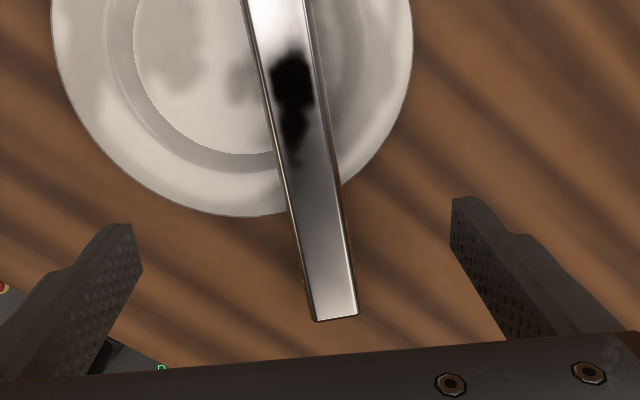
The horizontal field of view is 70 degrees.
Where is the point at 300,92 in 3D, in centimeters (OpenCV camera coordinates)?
(-1.2, -6.5, 27.6)

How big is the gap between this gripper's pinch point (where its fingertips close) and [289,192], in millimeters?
140

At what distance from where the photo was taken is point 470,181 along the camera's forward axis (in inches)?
13.54

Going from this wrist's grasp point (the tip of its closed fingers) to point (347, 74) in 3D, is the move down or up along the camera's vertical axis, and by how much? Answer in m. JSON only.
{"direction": "up", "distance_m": 0.094}

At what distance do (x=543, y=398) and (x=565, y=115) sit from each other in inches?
12.28

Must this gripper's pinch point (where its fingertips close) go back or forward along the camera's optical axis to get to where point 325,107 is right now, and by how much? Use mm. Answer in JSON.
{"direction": "forward", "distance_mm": 118}

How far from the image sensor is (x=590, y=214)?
1.185 feet

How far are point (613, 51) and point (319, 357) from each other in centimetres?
33.3

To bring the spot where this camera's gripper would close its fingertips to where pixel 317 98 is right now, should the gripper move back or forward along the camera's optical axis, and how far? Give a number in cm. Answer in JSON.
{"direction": "forward", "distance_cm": 11.4}

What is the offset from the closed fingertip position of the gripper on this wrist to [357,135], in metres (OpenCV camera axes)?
(0.034, -0.056, 0.146)

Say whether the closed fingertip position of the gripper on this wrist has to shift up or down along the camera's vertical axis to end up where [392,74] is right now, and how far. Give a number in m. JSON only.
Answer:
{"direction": "up", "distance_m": 0.093}

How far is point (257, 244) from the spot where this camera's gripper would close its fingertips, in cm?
19.8

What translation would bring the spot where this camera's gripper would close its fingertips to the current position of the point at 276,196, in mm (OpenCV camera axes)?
(-22, -15, 161)

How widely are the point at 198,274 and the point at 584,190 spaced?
307mm

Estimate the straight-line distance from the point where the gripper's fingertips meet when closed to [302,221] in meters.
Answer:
0.148

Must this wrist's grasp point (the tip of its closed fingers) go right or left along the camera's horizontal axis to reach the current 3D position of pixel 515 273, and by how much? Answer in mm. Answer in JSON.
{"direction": "right", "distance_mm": 58}

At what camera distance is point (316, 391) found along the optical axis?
0.068 m

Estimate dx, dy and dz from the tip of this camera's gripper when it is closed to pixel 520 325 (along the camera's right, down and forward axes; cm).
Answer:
(5.8, 1.9, -5.0)

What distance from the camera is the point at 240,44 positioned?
0.956 feet

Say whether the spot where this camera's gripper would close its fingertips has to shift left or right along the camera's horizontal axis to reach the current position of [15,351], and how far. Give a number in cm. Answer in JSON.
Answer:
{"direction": "left", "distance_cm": 5.7}
